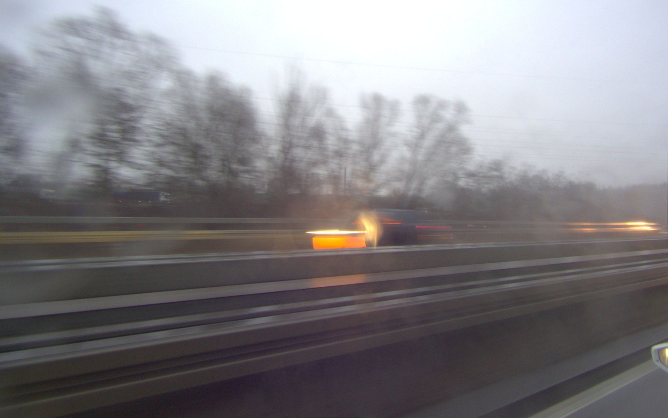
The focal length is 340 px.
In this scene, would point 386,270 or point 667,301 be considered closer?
point 386,270

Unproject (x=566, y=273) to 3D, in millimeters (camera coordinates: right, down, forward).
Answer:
(3103, 810, 4620)

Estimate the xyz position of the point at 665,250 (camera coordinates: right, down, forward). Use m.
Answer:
(7.52, 0.86, 7.83)

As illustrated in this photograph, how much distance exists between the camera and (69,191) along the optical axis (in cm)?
1556

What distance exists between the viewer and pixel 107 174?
23.7 metres

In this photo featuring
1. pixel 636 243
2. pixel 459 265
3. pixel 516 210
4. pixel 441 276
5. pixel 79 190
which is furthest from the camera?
pixel 516 210

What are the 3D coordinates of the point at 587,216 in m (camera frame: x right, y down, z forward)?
(24.23, 0.41, 33.08)

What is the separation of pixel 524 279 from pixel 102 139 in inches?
1057

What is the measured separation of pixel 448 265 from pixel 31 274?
11234 mm

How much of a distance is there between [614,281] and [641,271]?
3.54 feet

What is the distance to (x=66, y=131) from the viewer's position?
91.1ft

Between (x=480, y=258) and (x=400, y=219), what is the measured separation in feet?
23.8

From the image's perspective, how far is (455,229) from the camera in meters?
18.6

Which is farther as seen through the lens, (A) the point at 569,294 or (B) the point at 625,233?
(B) the point at 625,233

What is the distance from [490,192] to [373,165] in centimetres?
972

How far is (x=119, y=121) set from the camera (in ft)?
74.3

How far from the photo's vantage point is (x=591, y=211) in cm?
3487

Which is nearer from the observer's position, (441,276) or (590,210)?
(441,276)

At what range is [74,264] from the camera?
989cm

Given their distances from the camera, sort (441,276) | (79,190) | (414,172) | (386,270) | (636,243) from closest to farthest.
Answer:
(386,270)
(441,276)
(636,243)
(79,190)
(414,172)

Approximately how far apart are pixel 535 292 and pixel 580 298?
6.25 feet

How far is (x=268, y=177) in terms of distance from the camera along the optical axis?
63.0ft

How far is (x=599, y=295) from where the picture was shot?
222 inches
